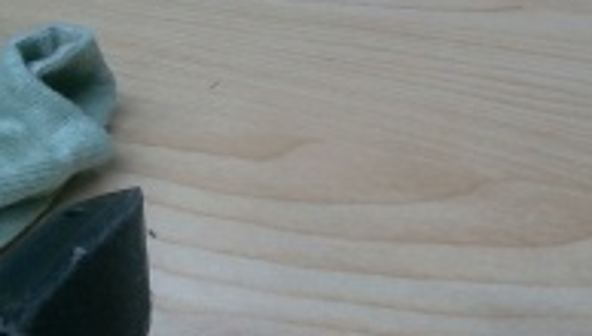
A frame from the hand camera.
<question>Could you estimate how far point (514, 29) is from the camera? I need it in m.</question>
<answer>About 0.237 m</answer>
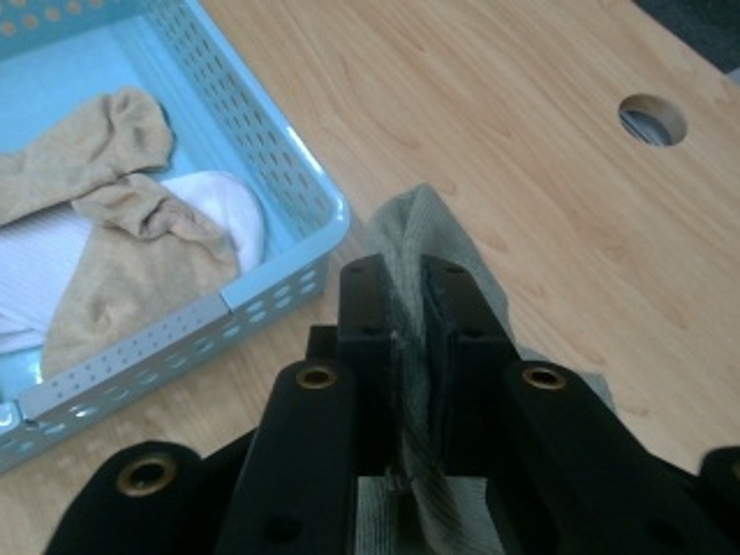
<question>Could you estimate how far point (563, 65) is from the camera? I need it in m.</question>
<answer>About 0.386 m</answer>
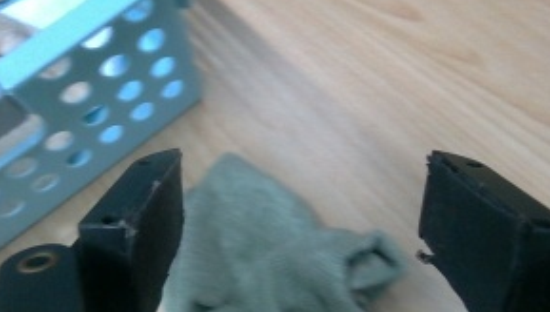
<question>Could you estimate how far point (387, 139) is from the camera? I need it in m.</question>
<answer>About 0.180 m</answer>
